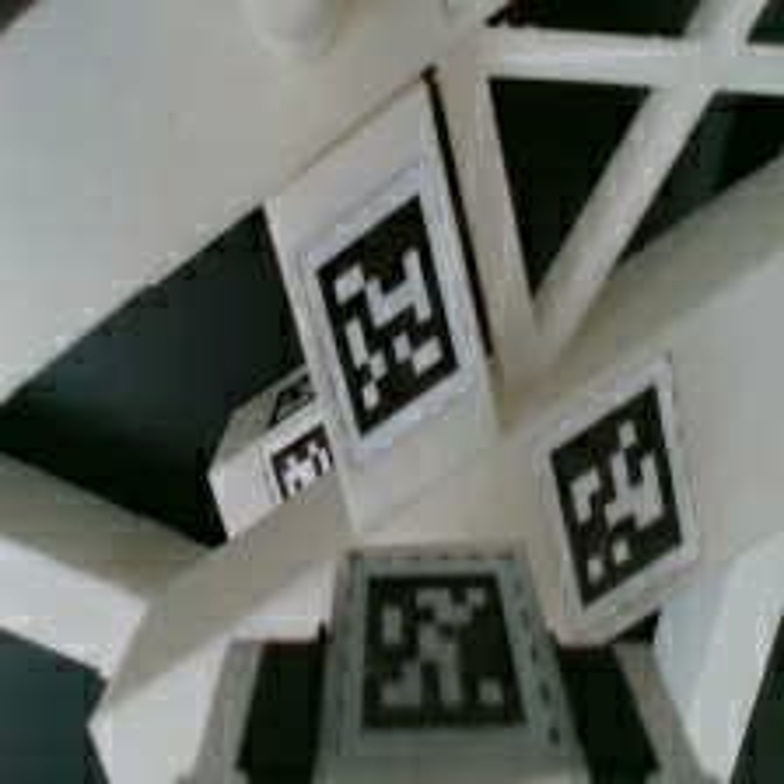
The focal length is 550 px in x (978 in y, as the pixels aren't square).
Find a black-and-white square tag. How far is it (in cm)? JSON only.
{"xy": [614, 474], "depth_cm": 10.2}
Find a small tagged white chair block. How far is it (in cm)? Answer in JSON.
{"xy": [369, 246], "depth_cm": 9.6}
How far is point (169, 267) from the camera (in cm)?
9.5
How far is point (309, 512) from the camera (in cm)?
11.9
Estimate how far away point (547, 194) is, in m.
0.19
